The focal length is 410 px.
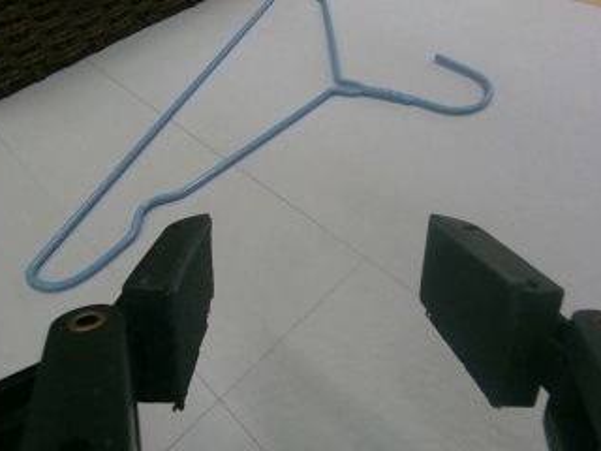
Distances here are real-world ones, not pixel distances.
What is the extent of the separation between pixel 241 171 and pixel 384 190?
8.2 centimetres

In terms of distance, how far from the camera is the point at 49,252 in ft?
0.690

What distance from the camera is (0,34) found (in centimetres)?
28.0

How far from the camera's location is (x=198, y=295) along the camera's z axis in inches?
3.36

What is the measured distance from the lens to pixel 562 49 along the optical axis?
293 mm

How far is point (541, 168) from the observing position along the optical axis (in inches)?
8.93

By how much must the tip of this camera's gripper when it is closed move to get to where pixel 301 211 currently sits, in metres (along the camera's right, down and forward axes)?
(-0.003, -0.014, 0.106)

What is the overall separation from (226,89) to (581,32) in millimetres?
261

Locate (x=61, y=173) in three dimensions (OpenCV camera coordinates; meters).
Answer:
(-0.150, -0.032, 0.248)

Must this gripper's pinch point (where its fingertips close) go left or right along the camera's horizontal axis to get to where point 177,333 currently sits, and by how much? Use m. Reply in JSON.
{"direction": "left", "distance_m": 0.025}

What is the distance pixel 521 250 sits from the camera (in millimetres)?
196

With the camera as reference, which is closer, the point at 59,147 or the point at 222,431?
the point at 222,431

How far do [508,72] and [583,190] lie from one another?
0.353 feet

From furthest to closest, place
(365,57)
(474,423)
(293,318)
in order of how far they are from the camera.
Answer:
(365,57), (293,318), (474,423)

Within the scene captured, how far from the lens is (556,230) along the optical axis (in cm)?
20.2

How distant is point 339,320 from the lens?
180 mm

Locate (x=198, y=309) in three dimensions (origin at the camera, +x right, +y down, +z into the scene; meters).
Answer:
(-0.022, 0.018, 0.085)

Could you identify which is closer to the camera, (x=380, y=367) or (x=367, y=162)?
(x=380, y=367)

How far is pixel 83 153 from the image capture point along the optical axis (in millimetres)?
259

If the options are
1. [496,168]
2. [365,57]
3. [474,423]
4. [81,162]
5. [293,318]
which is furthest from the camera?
[365,57]

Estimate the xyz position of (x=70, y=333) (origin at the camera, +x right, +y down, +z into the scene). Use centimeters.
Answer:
(-3.6, 1.7, 6.2)

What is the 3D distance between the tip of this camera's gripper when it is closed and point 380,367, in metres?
0.080

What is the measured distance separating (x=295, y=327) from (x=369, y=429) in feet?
0.161

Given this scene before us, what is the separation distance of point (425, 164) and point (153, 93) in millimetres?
198

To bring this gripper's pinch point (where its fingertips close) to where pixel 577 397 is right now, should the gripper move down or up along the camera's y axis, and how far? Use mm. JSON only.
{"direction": "down", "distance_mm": 19}

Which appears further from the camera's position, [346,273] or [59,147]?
[59,147]

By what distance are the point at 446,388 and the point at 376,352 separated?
2.9cm
